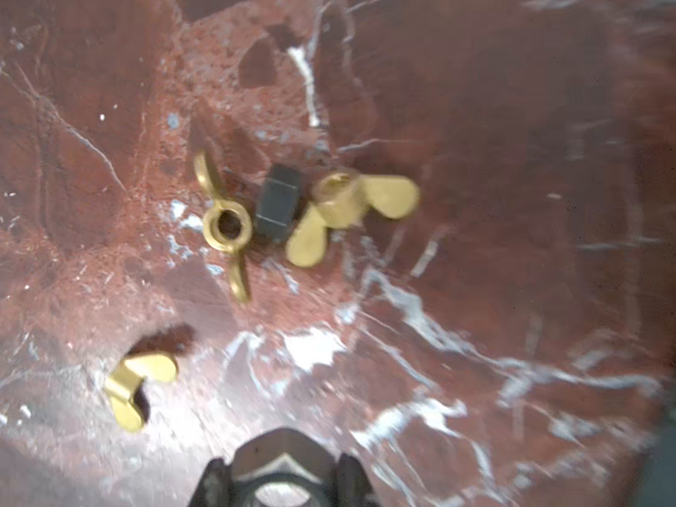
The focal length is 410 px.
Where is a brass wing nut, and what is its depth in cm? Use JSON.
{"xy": [342, 195], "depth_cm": 13.3}
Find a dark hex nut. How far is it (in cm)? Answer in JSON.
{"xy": [281, 190], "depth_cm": 13.2}
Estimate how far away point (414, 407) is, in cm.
15.7
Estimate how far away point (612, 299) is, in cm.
14.7
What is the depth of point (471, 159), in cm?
14.6
